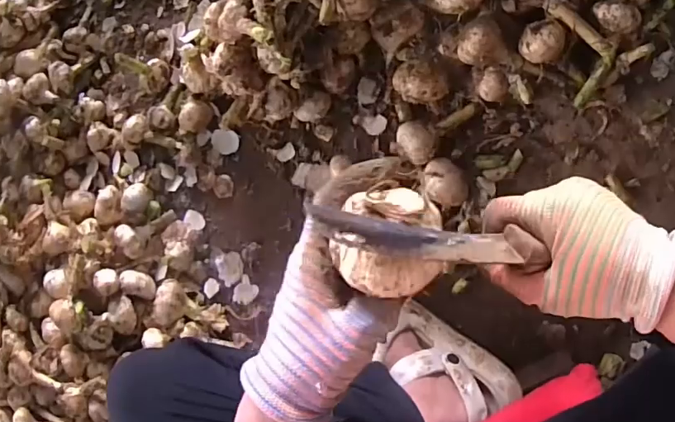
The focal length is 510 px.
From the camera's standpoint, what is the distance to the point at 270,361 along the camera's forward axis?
26.7 centimetres

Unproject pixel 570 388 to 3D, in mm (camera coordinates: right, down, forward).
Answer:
(218, 178, 437)

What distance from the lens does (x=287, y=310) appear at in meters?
0.269

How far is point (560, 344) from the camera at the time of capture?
586mm

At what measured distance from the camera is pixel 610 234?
246 mm

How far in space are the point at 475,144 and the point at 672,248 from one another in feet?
1.289

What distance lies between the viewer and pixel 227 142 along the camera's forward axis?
2.357 feet

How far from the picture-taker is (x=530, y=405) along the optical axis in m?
0.453

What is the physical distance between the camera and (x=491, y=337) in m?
0.614

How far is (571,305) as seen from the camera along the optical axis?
25.7 centimetres

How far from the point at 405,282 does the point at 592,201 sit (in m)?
0.115

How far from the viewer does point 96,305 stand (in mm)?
702

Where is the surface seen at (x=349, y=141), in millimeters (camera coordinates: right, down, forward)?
(15, -91, 665)

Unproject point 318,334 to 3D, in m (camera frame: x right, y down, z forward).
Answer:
(-0.012, 0.062, 0.256)

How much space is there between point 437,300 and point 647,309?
16.16 inches

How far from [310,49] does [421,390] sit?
0.409m
